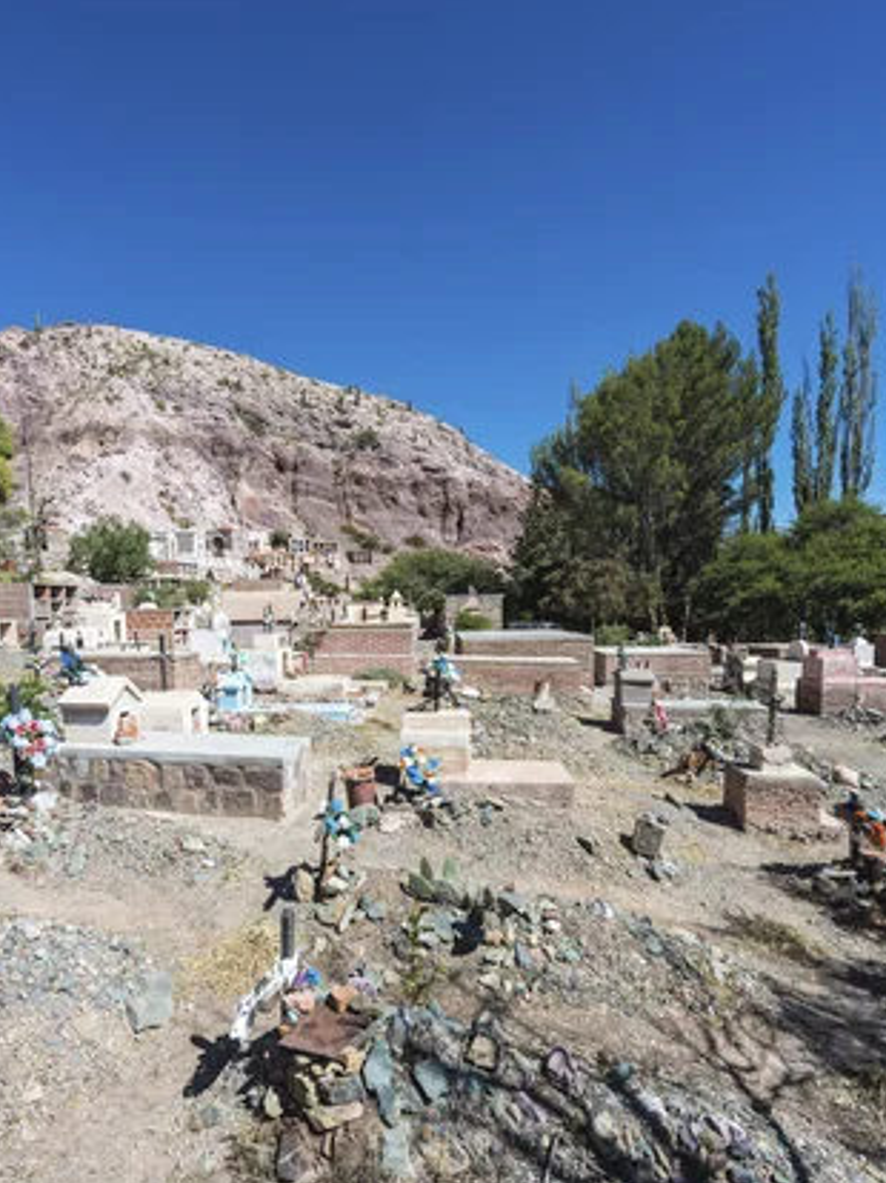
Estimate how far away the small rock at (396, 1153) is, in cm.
300.0
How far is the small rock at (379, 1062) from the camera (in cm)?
324.7
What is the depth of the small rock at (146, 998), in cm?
406.2
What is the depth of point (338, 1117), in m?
3.096
